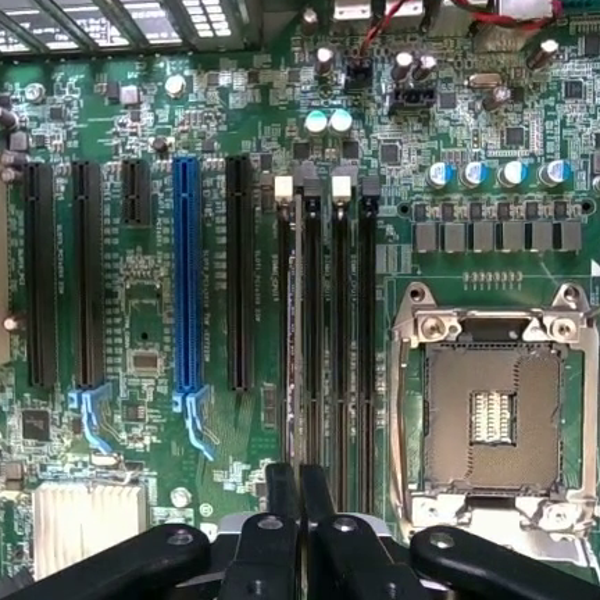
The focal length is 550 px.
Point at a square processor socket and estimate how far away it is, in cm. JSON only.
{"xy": [492, 442], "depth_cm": 20.7}
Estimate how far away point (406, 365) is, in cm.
21.0
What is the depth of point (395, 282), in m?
0.210
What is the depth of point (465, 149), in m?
0.206
